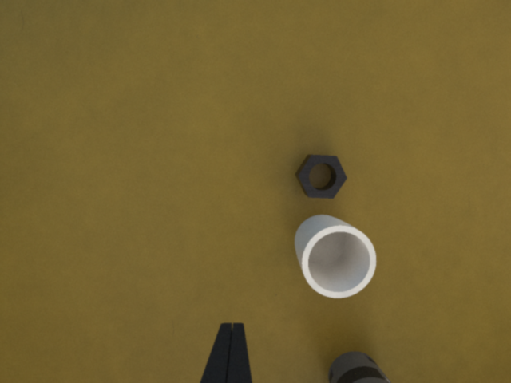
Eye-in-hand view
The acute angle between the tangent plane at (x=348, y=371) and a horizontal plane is 86°.
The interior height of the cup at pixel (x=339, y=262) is 5cm.
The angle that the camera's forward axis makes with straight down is 7°.
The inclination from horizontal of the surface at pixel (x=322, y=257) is 0°.
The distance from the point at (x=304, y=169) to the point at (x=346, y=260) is 8cm.
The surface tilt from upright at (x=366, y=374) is 4°.
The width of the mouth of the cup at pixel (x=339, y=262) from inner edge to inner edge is 4cm.
